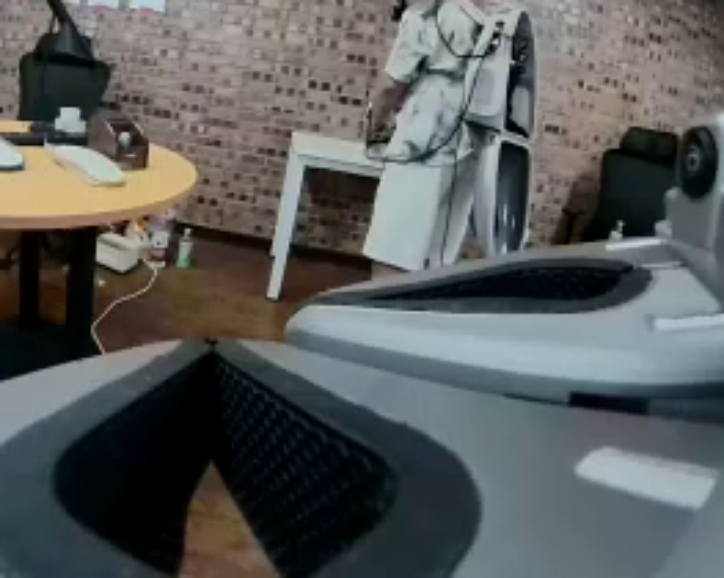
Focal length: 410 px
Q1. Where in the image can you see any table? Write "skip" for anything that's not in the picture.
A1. 12,177

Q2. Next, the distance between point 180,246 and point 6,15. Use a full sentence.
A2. Measured in 3D, the distance from point 180,246 to point 6,15 is 1.93 meters.

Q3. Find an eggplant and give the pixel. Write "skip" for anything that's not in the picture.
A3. skip

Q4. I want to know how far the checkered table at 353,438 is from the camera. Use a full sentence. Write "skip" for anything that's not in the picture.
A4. skip

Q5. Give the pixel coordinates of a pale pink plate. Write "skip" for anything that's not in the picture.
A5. skip

